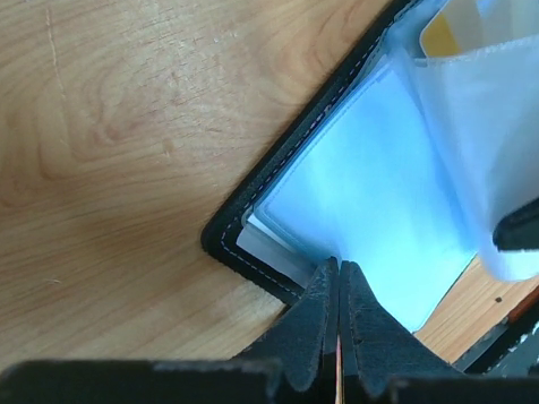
1. If you covered the half of the photo that doesn't show the yellow-orange credit card at (499, 10), which half would stay visible, right or left? Answer in JSON.
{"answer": "right"}
2. Were the yellow-orange credit card at (499, 10) dragged directly toward the gripper, would it drift left or right in this view? Answer in JSON.
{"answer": "left"}
